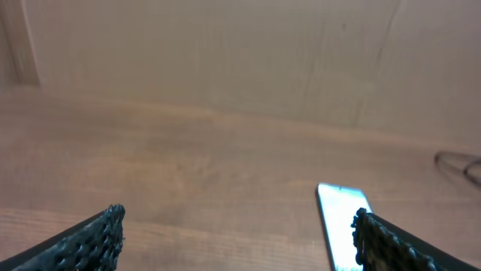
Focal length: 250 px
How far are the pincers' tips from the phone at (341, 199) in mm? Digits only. 317
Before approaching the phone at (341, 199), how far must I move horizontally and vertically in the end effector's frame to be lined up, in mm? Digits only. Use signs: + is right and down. 151, 175
